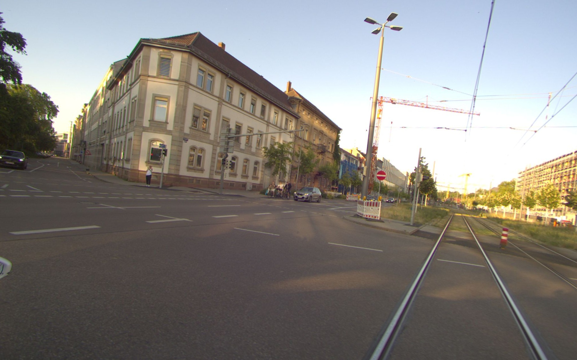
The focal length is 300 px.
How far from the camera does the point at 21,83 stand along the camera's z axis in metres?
28.0

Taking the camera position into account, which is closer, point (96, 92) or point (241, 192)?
point (241, 192)

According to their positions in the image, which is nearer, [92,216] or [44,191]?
[92,216]

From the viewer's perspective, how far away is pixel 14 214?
297 inches

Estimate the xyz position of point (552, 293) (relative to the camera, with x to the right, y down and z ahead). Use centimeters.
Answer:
(527, 204, 595)

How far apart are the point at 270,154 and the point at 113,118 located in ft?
74.0

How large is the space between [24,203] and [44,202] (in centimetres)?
80

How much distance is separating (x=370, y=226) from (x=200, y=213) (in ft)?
25.0

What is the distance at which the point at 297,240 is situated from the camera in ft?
27.5

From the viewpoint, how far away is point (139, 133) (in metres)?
26.7

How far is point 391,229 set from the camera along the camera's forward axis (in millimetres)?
12954

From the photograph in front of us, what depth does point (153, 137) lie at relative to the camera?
26836 millimetres

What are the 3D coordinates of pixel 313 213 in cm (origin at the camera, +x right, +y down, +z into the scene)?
(151, 153, 1853)

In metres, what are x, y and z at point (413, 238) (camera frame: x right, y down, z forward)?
(4.87, 1.92, 11.70)

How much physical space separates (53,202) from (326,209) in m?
17.7

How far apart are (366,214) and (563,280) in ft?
33.8

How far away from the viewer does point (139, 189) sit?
22106 millimetres

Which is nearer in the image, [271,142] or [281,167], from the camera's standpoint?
[281,167]

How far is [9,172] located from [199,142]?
1433 centimetres

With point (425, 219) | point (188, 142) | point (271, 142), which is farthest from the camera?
point (271, 142)

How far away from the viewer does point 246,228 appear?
31.2 feet

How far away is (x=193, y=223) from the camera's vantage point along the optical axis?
9.37 meters

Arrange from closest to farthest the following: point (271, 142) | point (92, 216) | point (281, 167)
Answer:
point (92, 216), point (281, 167), point (271, 142)
